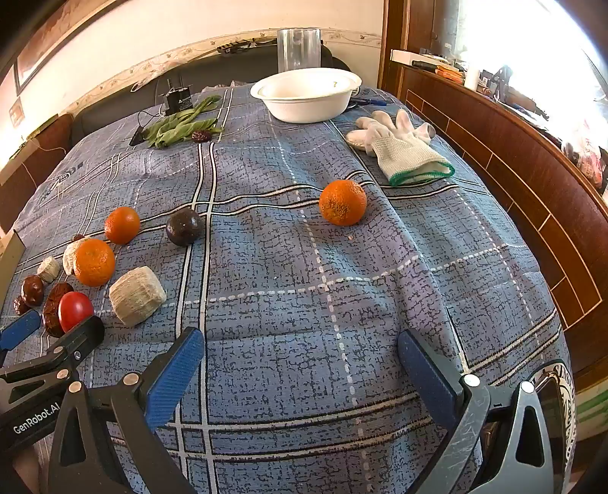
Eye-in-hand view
Q: With the gripper opened to 60 millimeters, will the orange seen at (342, 201) fit between the fingers? Answer yes or no.
A: Yes
Q: How much distance separates the camera from the orange seen at (342, 201)? Tell me briefly.
A: That's 135 millimeters.
Q: Looking at this photo, what's the depth of the white bowl? Tell me briefly.
A: The white bowl sits about 222 millimeters away.
